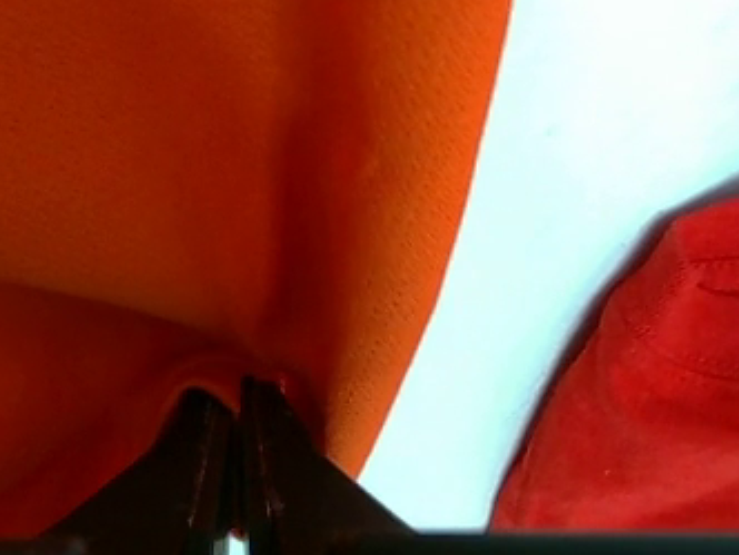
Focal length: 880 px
What's the 3D distance the spot at pixel 346,509 to the spot at pixel 7,201?

approximately 5.9 cm

What is the distance between the spot at pixel 76,65 and the spot at pixel 444,50, measured point to point?

approximately 4.7 cm

Does the spot at pixel 446,319 or the spot at pixel 419,14 sit farther from the camera?

the spot at pixel 446,319

is the spot at pixel 444,50 closer than 5 cm to the camera

no

How far away from the viewer does the spot at pixel 76,65 sit?

approximately 10.6 cm

